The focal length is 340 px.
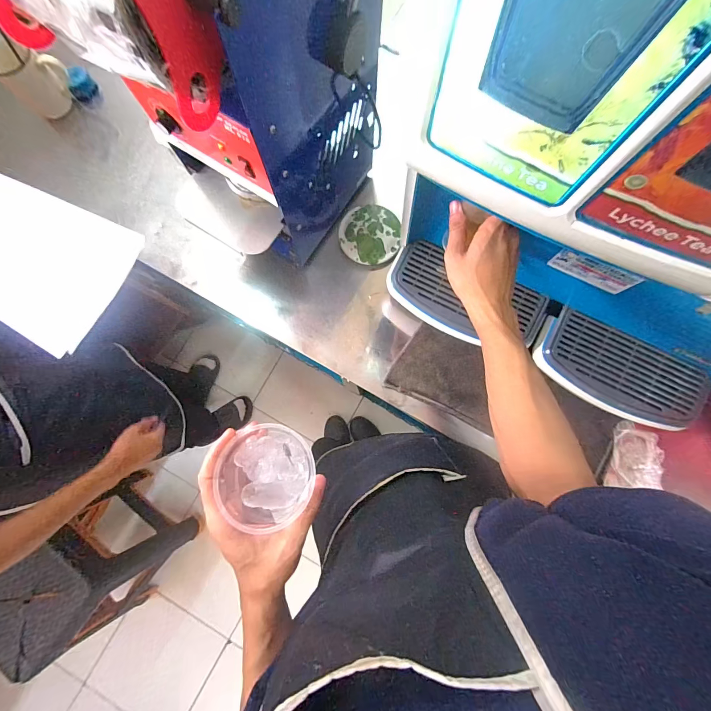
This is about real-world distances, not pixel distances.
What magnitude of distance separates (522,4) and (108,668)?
2183mm

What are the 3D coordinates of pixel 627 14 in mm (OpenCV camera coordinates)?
(115, -144, 144)

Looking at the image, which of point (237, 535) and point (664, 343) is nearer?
point (237, 535)

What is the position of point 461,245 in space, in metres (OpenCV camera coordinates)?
(0.123, -0.128, 0.395)

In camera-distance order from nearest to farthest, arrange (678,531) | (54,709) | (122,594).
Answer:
(678,531)
(122,594)
(54,709)

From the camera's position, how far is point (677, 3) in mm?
133

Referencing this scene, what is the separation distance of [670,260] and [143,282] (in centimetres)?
152.9

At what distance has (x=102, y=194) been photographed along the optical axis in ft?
2.276

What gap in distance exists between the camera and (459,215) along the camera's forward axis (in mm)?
398

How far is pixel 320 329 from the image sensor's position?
64.6 centimetres

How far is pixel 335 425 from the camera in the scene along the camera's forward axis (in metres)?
1.420

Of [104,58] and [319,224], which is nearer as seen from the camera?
[104,58]

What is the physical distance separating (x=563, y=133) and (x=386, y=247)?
1.511 feet

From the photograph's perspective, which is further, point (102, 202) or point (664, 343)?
point (102, 202)

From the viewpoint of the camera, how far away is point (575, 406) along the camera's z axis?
2.010 ft

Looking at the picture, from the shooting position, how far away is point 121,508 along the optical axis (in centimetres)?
140.4

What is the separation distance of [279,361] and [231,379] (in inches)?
9.03

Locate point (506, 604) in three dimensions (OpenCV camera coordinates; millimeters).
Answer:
(79, 130, 178)

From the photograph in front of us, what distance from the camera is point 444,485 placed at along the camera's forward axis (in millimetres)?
397

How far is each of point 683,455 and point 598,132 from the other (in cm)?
74.0

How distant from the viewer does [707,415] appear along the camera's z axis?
59.1 centimetres

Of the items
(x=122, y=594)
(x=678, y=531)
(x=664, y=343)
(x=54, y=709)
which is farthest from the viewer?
(x=54, y=709)
